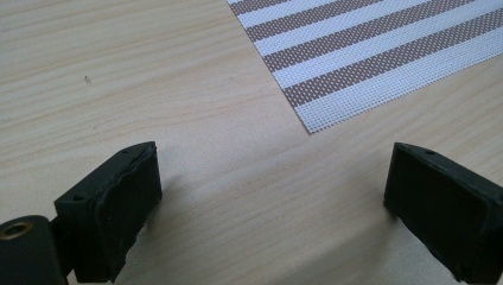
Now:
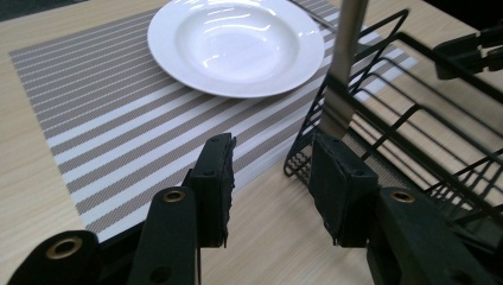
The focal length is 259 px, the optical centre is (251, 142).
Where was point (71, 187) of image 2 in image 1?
[237, 8]
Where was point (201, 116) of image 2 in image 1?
out of view
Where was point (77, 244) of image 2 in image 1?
on the gripper
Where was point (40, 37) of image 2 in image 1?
out of view
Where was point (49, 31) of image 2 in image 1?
out of view
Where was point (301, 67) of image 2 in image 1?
out of view
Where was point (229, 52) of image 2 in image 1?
out of view
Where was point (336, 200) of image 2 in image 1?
on the gripper
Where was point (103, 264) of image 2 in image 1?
on the gripper
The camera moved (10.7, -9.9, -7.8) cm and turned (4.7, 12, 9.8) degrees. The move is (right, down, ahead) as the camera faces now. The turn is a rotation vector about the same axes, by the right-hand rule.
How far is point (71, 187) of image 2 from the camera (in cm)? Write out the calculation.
Match in image 1: (237, 8)
Lens distortion: small
Without the rotation = (237, 8) rotated by (-4.7, -12, -9.8) degrees = (162, 38)
Shift in y = 38 - 187 = -149 px
Pixels from centre = 38 - 142 = -104 px
Depth = (focal length × move down - pixels from centre × move ahead) / shift = (259 × (-9.9) - (-104) × (-7.8)) / (-149) = (-2564.1 - 811.2) / (-149) = -3375.3 / (-149) = 22.7 cm
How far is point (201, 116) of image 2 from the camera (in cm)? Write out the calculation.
Match in image 1: out of view, so can't triangulate
Depth by eye ≈ 28.1 cm
